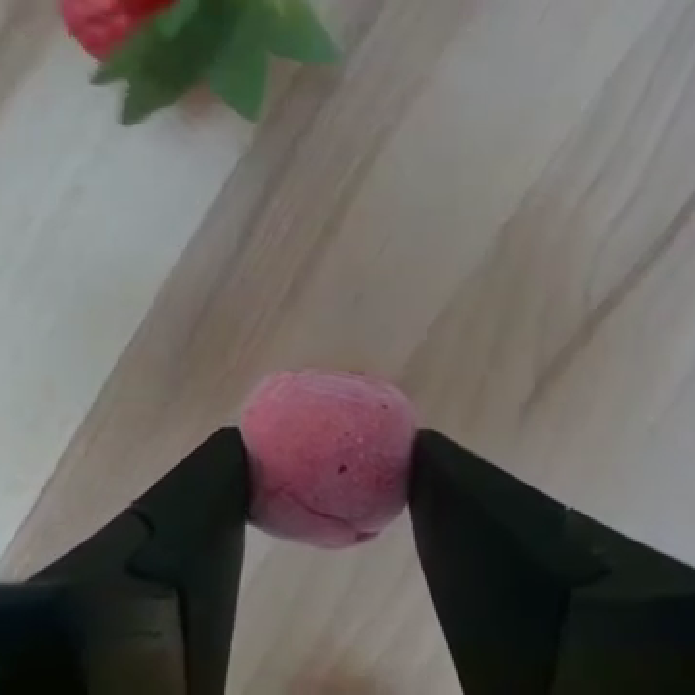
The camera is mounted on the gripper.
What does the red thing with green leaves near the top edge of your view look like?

A strawberry, possibly artificial

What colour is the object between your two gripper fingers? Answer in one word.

Pink

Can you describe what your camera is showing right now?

My dark gripper fingers are on either side of a pink, rounded object above a pale wood-grain surface, with a red strawberry-like item with green leaves at the top left.

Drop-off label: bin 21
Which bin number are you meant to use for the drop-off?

The drop-off label says bin 21.

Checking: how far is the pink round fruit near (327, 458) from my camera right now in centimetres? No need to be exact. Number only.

10

